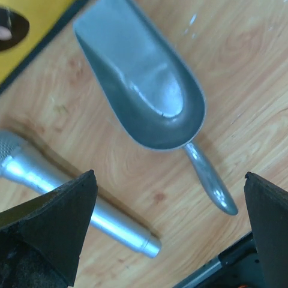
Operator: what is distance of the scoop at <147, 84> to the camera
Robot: approximately 0.24 m
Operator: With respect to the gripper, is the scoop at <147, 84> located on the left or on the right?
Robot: left
